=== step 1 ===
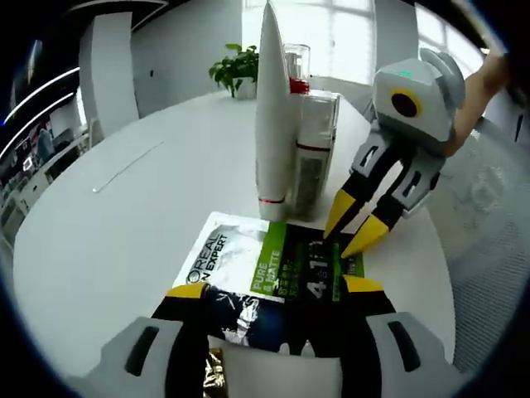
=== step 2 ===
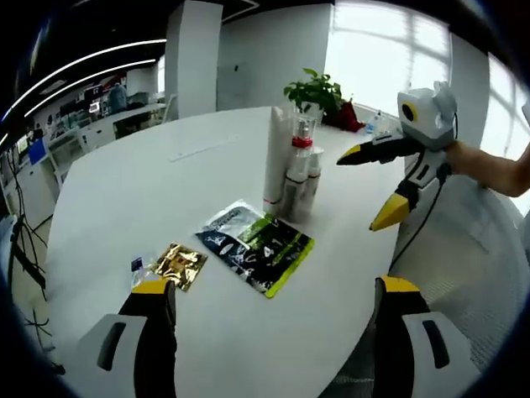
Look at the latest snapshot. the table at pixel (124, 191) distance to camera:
335 mm
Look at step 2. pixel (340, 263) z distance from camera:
236 mm
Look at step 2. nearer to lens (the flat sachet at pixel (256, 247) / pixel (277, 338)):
pixel (277, 338)
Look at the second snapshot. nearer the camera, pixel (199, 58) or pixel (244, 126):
pixel (244, 126)
